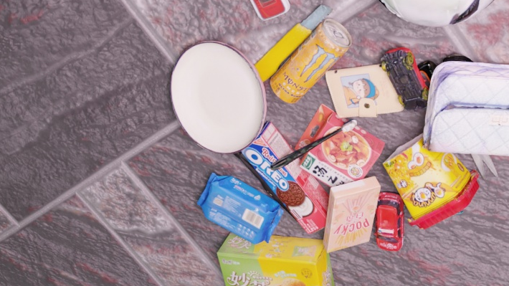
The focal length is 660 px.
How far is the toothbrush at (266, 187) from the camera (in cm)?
120.5
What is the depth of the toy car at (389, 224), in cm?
115.8
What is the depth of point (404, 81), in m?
0.979
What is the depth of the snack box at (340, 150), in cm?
111.1
